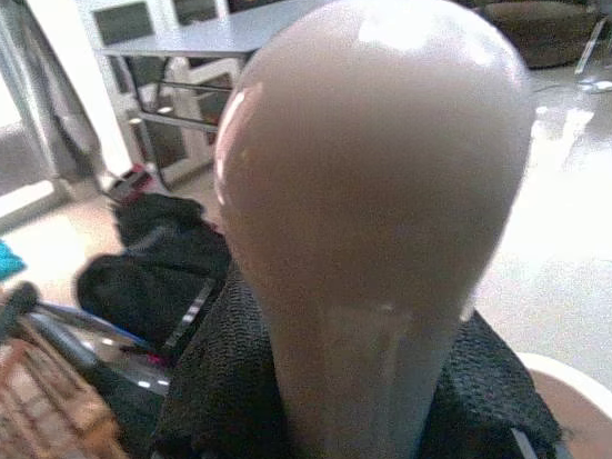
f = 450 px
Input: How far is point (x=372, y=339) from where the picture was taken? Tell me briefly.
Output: That's 0.067 m.
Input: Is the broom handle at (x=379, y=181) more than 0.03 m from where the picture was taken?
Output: Yes
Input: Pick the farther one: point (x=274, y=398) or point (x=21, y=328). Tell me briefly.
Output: The farther one is point (x=21, y=328).
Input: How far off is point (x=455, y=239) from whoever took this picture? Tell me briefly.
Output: Estimated at 0.061 m.
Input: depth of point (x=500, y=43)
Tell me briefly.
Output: 0.064 m, roughly.
